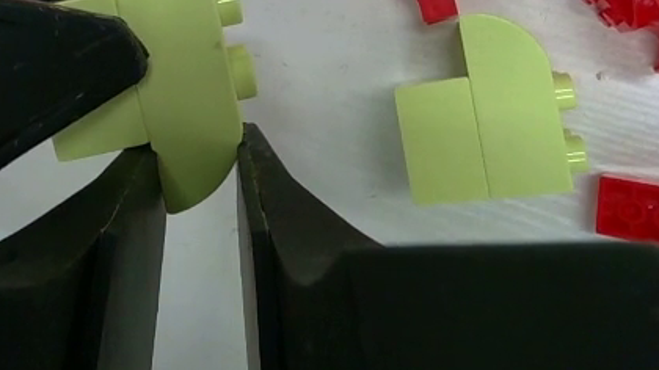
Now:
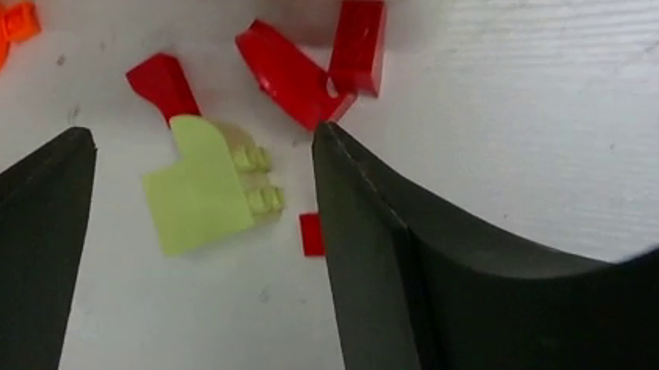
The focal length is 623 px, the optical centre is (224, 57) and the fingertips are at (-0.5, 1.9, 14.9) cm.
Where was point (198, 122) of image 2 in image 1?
[507, 27]
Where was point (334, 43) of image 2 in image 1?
out of view
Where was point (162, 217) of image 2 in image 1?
[422, 149]
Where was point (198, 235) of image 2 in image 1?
[478, 186]
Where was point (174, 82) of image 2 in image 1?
out of view
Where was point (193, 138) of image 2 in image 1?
[496, 50]
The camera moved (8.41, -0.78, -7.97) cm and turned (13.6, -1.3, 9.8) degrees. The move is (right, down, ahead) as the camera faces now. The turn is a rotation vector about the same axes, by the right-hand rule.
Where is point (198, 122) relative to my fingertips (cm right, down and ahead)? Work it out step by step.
Same point in image 1: (507, 27)
Lens distortion: small
With the camera's turn undone = (507, 27) rotated by (-13.6, 1.3, -9.8) degrees = (530, 126)
Parallax in x = 530 − 198 = 332 px
Pixels from centre = 530 − 224 = 306 px
Depth = (focal length × move right − pixels from centre × move ahead) ÷ parallax = (623 × 8.41 − 306 × (-7.97)) ÷ 332 = (5239.43 − (-2438.82)) ÷ 332 = 7678.25 ÷ 332 = 23.1 cm
Right of the camera = (x − centre x) × depth ÷ focal length = (198 − 224) × 23.1 ÷ 623 = -1.0 cm
Down from the camera = (y − centre y) × depth ÷ focal length = (122 − 57) × 23.1 ÷ 623 = 2.4 cm
Offset = (right, down, depth) − fingertips = (-1.0, 2.4, 23.1) − (-0.5, 1.9, 14.9) = (-0.5, 0.5, 8.2) cm
Between the fingers? no
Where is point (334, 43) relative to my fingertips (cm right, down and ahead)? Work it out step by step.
Same point in image 1: out of view, so can't triangulate
Estimated depth ≈ 23.0 cm
Right of the camera = (x − centre x) × depth ÷ focal length = (334 − 224) × 23.0 ÷ 623 = 4.1 cm
Down from the camera = (y − centre y) × depth ÷ focal length = (43 − 57) × 23.0 ÷ 623 = -0.5 cm
Offset = (right, down, depth) − fingertips = (4.1, -0.5, 23.0) − (-0.5, 1.9, 14.9) = (4.6, -2.4, 8.1) cm
Between the fingers? no
